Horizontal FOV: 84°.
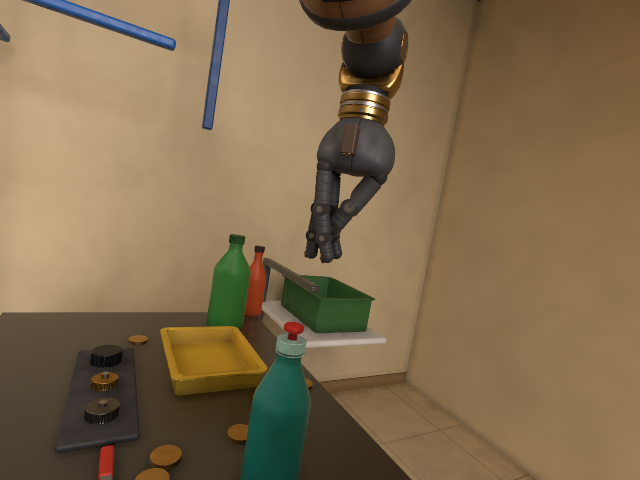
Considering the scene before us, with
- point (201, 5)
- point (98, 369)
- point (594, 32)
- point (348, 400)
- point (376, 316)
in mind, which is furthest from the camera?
point (376, 316)

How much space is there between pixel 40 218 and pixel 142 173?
0.428 metres

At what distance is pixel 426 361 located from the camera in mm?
2476

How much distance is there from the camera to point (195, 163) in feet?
5.589

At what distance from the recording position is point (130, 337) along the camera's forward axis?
2.685ft

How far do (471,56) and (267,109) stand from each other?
152.0 centimetres

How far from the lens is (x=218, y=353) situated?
820mm

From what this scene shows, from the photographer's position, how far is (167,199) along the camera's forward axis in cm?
167.0

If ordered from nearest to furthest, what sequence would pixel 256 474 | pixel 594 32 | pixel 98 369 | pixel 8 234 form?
pixel 256 474
pixel 98 369
pixel 8 234
pixel 594 32

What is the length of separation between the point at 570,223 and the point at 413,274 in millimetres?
994

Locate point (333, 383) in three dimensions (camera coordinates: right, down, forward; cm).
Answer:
(8.7, 92.6, 230.5)

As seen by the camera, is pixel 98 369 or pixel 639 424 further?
pixel 639 424

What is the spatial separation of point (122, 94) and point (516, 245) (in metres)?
2.106

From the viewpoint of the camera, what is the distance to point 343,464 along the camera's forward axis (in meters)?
0.534

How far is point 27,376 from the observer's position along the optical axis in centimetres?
62.0

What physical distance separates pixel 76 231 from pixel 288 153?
1047 mm

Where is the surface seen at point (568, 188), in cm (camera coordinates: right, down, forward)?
(125.4, -26.0, 180.1)

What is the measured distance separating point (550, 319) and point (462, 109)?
1441 millimetres

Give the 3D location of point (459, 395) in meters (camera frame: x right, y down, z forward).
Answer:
(0.869, 0.969, 2.224)

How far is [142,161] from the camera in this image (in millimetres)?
1596

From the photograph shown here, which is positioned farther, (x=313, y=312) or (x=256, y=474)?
(x=313, y=312)

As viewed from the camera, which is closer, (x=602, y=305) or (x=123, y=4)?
(x=123, y=4)

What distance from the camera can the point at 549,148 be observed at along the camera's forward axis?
74.85 inches
